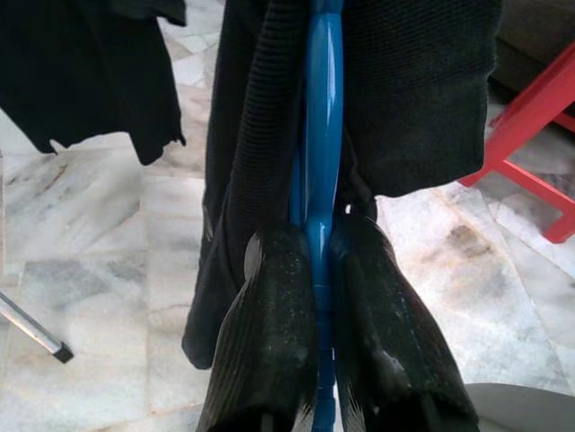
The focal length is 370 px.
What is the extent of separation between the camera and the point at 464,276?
3.092ft

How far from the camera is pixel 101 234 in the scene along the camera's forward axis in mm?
871

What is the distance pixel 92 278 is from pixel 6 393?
9.91 inches

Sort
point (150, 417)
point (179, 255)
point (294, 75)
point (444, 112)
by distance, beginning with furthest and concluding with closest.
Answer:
point (179, 255) > point (150, 417) > point (444, 112) > point (294, 75)

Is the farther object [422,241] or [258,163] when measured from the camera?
[422,241]

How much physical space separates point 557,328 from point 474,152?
3.364 feet

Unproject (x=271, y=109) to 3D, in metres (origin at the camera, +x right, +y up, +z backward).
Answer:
(-0.005, 0.027, -0.092)

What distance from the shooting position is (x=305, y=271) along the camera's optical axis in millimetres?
71

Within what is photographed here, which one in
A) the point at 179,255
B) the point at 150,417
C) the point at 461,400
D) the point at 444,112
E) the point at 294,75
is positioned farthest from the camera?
the point at 179,255

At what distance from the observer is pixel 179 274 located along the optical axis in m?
0.845

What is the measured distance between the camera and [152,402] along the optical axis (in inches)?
28.08

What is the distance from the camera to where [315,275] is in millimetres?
86

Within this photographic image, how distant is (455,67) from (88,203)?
3.201ft

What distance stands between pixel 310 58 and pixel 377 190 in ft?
0.223

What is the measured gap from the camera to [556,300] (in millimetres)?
939

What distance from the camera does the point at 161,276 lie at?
83.7 centimetres

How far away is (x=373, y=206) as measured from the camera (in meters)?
0.141

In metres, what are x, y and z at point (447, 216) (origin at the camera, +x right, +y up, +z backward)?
(0.447, -0.001, -1.031)

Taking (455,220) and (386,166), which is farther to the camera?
(455,220)

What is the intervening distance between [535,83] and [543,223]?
400mm

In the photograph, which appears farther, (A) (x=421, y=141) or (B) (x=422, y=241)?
(B) (x=422, y=241)

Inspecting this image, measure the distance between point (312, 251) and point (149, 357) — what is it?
0.782 metres

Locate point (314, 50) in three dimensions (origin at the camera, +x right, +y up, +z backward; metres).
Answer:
(0.005, 0.036, -0.080)
